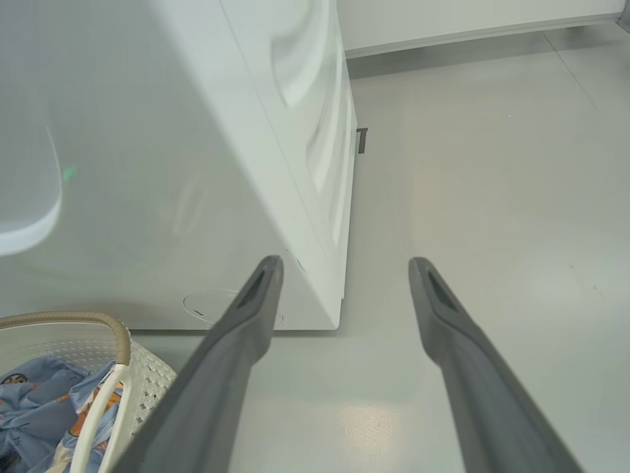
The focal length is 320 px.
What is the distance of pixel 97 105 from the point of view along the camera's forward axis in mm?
161

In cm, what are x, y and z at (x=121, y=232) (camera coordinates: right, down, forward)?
(-14.6, -0.3, 25.1)

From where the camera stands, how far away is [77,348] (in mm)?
392

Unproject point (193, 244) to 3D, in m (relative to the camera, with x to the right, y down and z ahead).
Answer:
(-0.094, 0.006, 0.254)

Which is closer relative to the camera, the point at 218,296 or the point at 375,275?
the point at 218,296

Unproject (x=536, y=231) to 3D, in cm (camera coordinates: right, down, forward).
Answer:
(30.2, -0.7, 42.4)

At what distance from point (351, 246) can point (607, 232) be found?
0.340m

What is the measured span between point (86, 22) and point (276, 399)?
372 millimetres

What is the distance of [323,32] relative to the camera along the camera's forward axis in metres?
0.380

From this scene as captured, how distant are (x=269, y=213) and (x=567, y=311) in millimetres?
362

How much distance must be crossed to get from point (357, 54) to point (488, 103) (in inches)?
11.54

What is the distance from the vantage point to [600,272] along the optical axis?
36.9cm

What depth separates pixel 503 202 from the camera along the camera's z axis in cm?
46.6

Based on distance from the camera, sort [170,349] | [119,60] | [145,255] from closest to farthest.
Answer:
[119,60] → [145,255] → [170,349]

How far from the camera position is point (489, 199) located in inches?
18.70

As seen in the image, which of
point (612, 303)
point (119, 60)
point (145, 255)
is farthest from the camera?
point (612, 303)

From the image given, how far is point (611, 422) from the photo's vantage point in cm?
28.3

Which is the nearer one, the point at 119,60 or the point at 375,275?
the point at 119,60

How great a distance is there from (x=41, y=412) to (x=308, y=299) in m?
0.306

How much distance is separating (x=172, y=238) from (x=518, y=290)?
386 mm

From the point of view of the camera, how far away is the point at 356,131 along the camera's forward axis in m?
0.618

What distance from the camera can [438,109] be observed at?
0.641 meters
